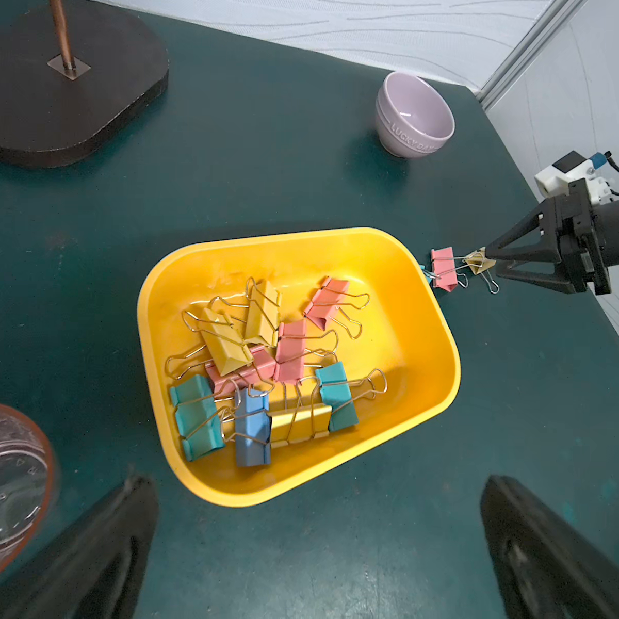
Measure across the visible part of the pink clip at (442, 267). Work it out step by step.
Real span ≈ 5.0 cm
Edges: (439, 249), (446, 290)
Apparent span = √((446 − 439)² + (290 − 249)²) = 42 px
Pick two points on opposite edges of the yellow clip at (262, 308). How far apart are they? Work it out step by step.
Real span ≈ 5.3 cm
Edges: (260, 343), (265, 280)
Apparent span = √((265 − 260)² + (343 − 280)²) = 63 px
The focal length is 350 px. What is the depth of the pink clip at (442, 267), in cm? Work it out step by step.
Depth = focal length × real span / apparent span = 350 × 5.0 / 42 = 41.7 cm
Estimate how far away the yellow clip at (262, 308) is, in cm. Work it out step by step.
Depth = focal length × real span / apparent span = 350 × 5.3 / 63 = 29.4 cm
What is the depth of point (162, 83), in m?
0.362
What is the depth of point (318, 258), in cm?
32.1
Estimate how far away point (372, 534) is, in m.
0.277
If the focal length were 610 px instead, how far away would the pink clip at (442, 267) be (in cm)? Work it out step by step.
Depth = focal length × real span / apparent span = 610 × 5.0 / 42 = 72.6 cm
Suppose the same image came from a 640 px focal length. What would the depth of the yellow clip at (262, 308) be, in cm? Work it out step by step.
Depth = focal length × real span / apparent span = 640 × 5.3 / 63 = 53.8 cm
